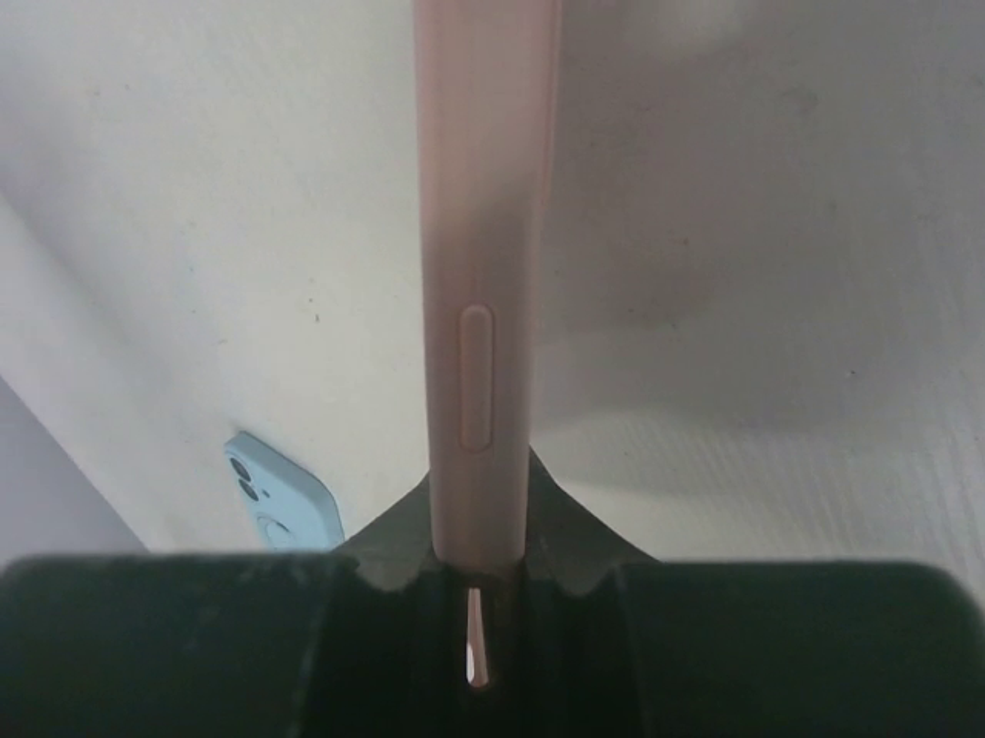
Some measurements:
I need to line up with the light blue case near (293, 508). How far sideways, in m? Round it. left 0.10 m
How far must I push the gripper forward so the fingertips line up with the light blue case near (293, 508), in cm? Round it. 6 cm
